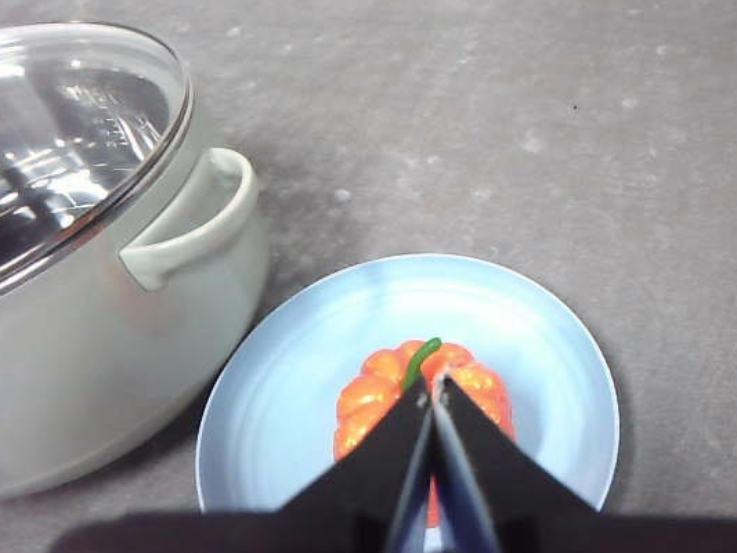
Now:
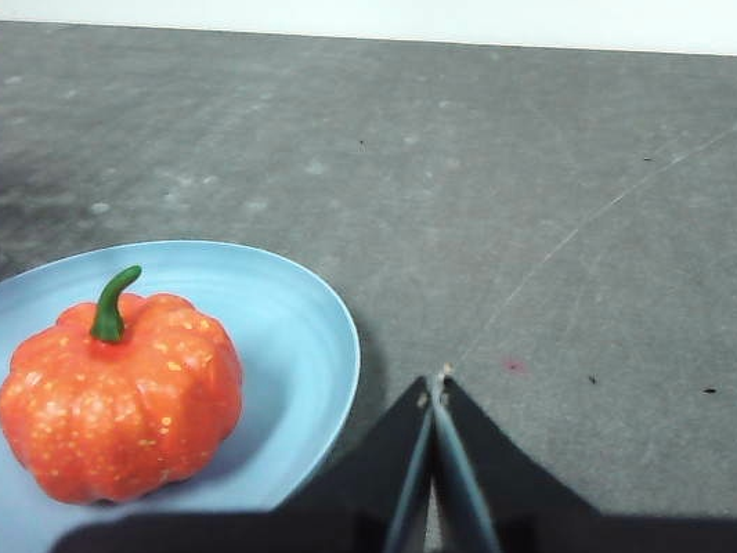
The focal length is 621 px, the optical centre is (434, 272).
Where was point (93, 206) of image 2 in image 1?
[336, 193]
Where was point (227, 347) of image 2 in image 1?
[504, 398]
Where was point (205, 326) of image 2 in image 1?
[489, 384]
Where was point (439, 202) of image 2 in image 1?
[667, 191]
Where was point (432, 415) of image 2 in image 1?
on the gripper
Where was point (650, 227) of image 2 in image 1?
out of view
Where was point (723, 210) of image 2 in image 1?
out of view
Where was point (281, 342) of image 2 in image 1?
[529, 361]
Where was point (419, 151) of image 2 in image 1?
[640, 119]
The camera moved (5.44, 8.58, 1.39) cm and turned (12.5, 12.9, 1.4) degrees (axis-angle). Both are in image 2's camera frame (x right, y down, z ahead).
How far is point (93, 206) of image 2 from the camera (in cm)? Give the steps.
Same point in image 1: (336, 193)
Lens distortion: small
Without the rotation = (336, 193) rotated by (-12.5, -12.9, -1.4) degrees = (185, 333)
Shift in y = 333 − 206 = 127 px
Pixels from centre = 333 − 272 = 61 px
Depth = (focal length × move down − pixels from centre × move ahead) / shift = (621 × 8.58 − 61 × 1.39) / 127 = (5328.18 − 84.79) / 127 = 5243.39 / 127 = 41.3 cm
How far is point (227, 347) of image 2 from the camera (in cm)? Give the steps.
Same point in image 1: (504, 398)
Lens distortion: small
Without the rotation = (504, 398) rotated by (-12.5, -12.9, -1.4) degrees = (368, 548)
Shift in y = 548 − 347 = 201 px
Pixels from centre = 548 − 272 = 276 px
Depth = (focal length × move down − pixels from centre × move ahead) / shift = (621 × 8.58 − 276 × 1.39) / 201 = (5328.18 − 383.64) / 201 = 4944.54 / 201 = 24.6 cm
